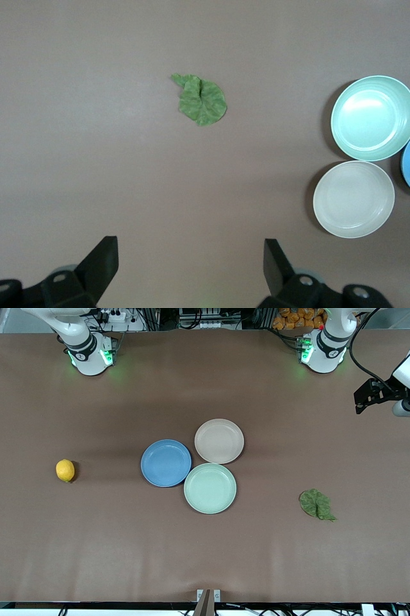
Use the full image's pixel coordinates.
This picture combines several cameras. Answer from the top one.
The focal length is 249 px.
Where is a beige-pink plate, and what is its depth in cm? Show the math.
Position in the image: (354, 200)
Endpoints: (324, 228), (382, 170)
Apparent span = sqrt((382 - 324)**2 + (228 - 170)**2) = 82 px
Actual span ~ 19.8 cm
Depth = focal length * actual span / apparent span = 249 * 19.8 / 82 = 60.1 cm
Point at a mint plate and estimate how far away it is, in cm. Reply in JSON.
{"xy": [371, 116], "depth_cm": 59.0}
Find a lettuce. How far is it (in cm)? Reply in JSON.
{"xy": [204, 104], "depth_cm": 59.6}
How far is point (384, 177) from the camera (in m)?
0.597
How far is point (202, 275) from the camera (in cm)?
66.4
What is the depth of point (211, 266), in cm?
65.9
